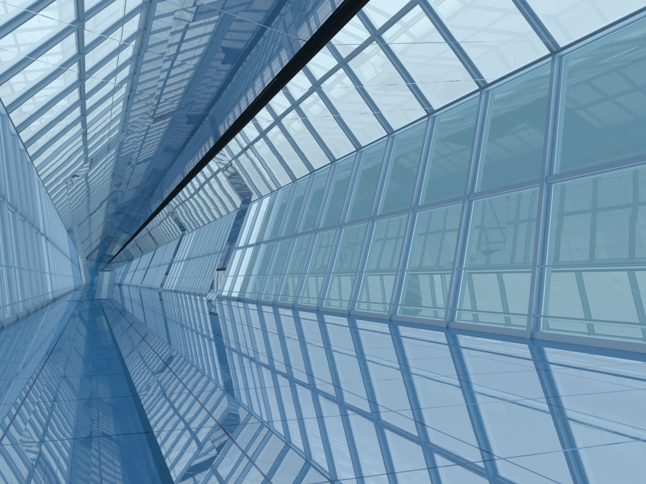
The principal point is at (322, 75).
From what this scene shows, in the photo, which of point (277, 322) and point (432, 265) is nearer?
point (277, 322)

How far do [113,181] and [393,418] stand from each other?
57.6ft

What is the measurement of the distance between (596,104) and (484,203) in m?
17.8

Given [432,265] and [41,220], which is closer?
[41,220]

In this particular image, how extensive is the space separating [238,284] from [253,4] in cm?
1832

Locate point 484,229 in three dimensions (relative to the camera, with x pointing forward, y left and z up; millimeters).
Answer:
(42291, -12812, -12205)

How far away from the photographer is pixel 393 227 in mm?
37006

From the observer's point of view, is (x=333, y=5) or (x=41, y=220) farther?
(x=41, y=220)

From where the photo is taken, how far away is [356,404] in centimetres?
328

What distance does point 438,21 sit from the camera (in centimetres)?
680

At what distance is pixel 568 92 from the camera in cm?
5204

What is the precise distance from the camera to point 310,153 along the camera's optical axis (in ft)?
50.2

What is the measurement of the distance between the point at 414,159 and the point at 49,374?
128 ft

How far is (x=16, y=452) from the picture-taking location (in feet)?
7.61

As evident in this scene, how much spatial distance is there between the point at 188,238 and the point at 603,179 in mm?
37271

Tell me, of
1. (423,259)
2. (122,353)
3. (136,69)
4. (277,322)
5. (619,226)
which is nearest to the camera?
(122,353)

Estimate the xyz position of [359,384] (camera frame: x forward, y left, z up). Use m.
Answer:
(3.90, -0.27, -2.26)

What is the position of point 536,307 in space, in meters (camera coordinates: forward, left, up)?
(7.50, -3.00, -3.26)

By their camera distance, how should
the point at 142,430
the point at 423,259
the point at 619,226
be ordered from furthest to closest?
the point at 619,226, the point at 423,259, the point at 142,430

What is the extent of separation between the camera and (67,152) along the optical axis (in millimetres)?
15777

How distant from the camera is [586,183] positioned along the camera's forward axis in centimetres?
4882

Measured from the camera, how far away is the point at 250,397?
3453mm

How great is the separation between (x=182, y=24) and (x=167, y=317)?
707 cm
